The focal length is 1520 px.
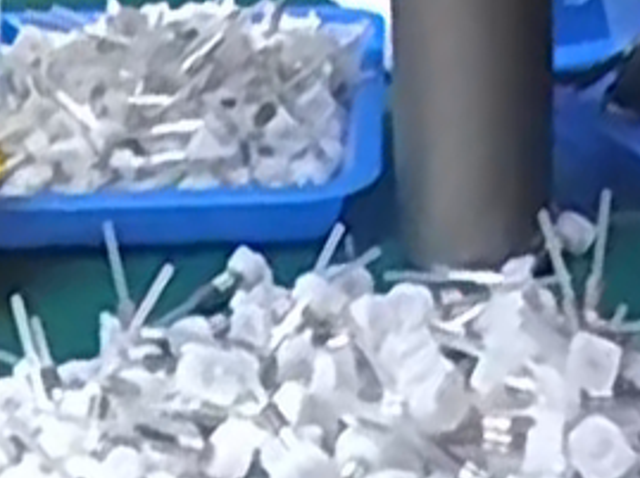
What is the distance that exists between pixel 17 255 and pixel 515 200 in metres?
0.209

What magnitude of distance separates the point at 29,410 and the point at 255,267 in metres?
0.152

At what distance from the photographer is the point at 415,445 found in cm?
45.1

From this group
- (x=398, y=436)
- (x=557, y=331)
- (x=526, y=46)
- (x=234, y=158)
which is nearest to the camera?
(x=398, y=436)

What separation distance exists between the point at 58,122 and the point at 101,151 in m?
0.028

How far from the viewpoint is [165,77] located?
75.3 cm

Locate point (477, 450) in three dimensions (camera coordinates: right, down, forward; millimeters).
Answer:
(46, 62, 442)

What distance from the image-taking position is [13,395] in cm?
50.0

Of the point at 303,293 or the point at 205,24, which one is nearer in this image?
the point at 303,293

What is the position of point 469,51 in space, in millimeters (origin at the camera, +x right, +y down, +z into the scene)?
(60, -76, 609)

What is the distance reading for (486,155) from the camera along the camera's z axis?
62.3cm

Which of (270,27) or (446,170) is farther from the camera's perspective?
(270,27)

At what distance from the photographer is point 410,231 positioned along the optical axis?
0.643 meters

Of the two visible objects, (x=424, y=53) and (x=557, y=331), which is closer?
(x=557, y=331)

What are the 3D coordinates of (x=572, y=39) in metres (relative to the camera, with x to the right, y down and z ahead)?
(0.155, -0.123, 0.929)

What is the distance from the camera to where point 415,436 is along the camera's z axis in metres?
0.448

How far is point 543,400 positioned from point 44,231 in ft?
0.867

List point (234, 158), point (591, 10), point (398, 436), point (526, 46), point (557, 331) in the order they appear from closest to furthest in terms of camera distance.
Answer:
1. point (398, 436)
2. point (557, 331)
3. point (526, 46)
4. point (234, 158)
5. point (591, 10)

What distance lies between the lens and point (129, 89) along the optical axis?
73.5cm

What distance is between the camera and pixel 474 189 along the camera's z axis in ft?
2.057

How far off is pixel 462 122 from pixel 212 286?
121 mm

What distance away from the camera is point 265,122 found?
29.16 inches

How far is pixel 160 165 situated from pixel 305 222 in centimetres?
9.3
